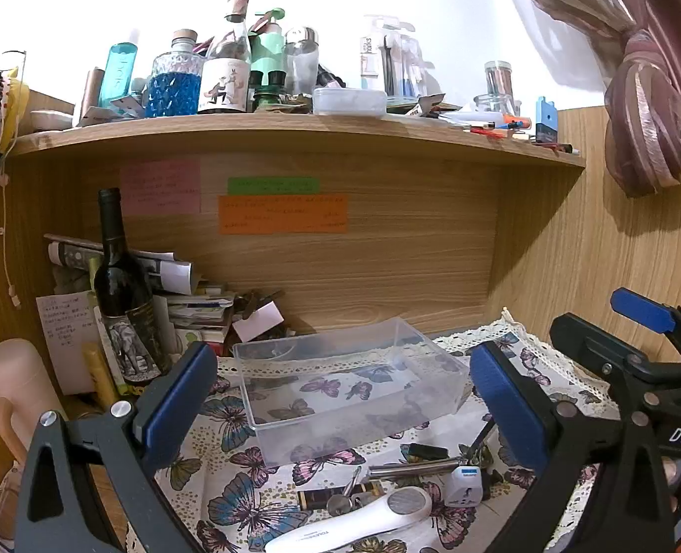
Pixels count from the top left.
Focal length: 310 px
Estimate, in the real 3D scene, the distance from the surface at <569, 330> to the surface at <537, 139>. Use millimetres.
403 millimetres
Camera-to-butterfly cloth at <244, 498> range, in millimetres?
231 millimetres
Not the pixel distance, the real one: how far is the butterfly cloth at <244, 498> from the surface at <378, 357>, in millimetres?
314 millimetres
How far does the white plug adapter at <463, 477> lie from the point of view of this shot, in millimetres?
224 millimetres
